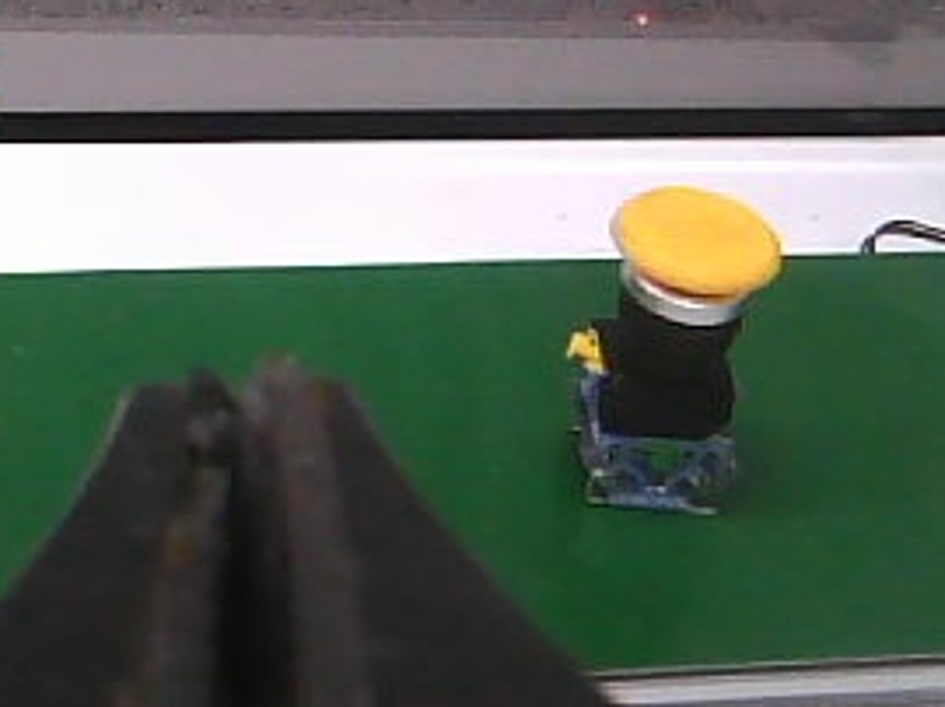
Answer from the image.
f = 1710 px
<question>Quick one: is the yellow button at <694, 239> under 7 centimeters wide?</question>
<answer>Yes.</answer>
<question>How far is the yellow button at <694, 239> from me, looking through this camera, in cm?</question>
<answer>40.0 centimeters.</answer>
